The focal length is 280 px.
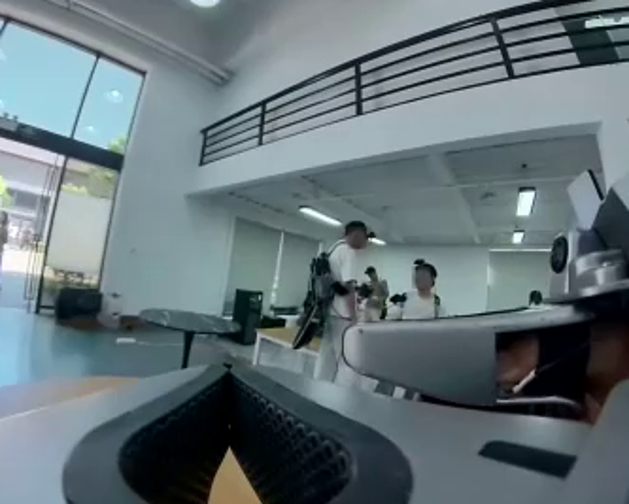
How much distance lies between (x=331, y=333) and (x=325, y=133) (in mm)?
1894

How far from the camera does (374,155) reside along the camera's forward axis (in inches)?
98.54

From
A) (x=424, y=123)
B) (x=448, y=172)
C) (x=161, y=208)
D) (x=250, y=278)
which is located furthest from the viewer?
(x=250, y=278)

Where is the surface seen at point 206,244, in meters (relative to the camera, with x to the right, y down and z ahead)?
(-1.811, -0.116, 4.614)

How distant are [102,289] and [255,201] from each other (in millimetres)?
3167

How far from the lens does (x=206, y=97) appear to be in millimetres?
4370

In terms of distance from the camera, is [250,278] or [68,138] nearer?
[68,138]

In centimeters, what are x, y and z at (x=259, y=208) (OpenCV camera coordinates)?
(-106.9, -86.8, 560.5)

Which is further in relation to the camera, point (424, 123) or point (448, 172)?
point (448, 172)

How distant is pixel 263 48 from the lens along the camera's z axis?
12.110ft

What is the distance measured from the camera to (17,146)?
226.7 cm

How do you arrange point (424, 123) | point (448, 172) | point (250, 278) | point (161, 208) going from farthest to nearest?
point (250, 278) → point (161, 208) → point (448, 172) → point (424, 123)

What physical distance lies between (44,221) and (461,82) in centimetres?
506.7

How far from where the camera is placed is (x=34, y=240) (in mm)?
2621

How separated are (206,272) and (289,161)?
103.78 inches

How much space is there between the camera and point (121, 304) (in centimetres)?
327.6

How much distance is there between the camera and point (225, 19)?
12.778 feet

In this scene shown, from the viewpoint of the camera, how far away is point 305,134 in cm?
293.9

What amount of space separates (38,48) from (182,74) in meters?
2.368

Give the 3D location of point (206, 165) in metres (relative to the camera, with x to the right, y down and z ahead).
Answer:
(-1.574, -1.323, 3.950)

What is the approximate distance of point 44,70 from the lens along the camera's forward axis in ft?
7.548

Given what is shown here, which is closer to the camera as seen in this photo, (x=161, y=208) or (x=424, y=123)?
(x=424, y=123)

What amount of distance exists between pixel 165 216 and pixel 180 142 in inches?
50.06
